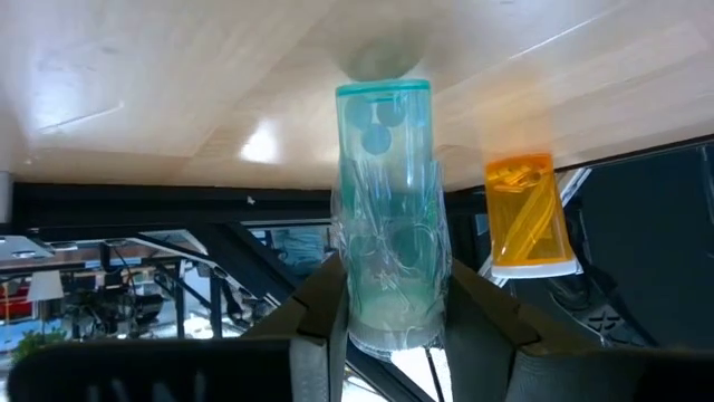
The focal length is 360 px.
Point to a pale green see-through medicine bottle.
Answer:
[385,201]

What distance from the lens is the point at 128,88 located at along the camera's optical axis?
3.18 inches

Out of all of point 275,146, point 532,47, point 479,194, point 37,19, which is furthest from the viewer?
point 479,194

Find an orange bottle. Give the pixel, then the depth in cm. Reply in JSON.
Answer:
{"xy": [530, 212], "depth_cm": 19.8}

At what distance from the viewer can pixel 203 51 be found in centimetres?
6.9

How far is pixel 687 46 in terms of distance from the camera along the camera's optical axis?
0.086 meters

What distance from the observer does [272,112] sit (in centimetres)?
10.4

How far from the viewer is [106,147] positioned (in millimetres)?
119

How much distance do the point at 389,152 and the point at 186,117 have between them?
2.36 inches

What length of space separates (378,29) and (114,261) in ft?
4.803

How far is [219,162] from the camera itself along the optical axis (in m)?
0.152

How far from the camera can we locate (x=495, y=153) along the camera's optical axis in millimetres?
185

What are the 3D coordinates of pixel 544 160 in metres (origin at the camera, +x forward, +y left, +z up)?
(0.198, -0.102, 0.025)

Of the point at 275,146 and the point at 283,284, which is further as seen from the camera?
the point at 283,284

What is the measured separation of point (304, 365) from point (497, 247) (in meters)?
0.185

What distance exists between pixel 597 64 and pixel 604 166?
0.635 ft

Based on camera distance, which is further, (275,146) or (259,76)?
(275,146)

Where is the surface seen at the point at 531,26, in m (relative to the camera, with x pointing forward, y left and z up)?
(0.072, -0.034, 0.036)

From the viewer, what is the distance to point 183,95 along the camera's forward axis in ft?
0.287
